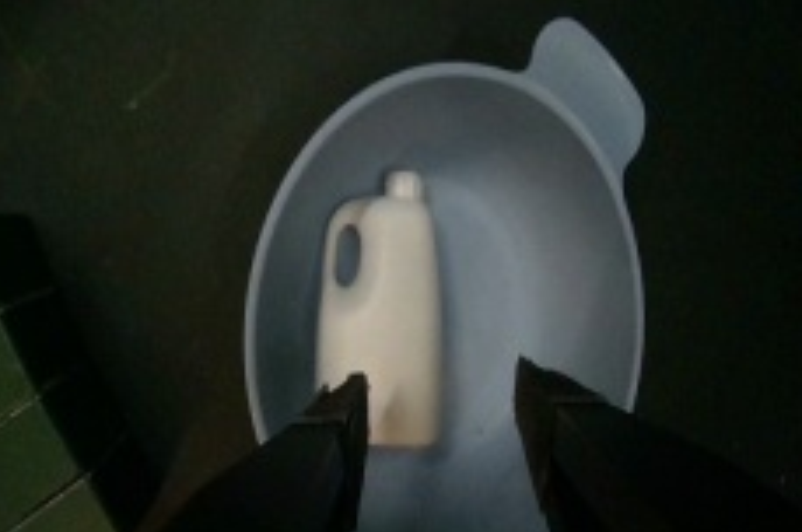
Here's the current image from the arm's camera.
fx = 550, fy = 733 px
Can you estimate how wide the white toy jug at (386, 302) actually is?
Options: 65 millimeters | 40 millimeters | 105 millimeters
40 millimeters
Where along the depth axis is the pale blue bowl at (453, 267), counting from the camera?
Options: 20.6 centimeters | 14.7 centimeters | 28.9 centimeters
20.6 centimeters
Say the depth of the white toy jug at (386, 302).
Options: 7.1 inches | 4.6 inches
7.1 inches
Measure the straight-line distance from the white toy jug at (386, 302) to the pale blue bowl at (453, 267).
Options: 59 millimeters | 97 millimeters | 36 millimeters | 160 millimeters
36 millimeters
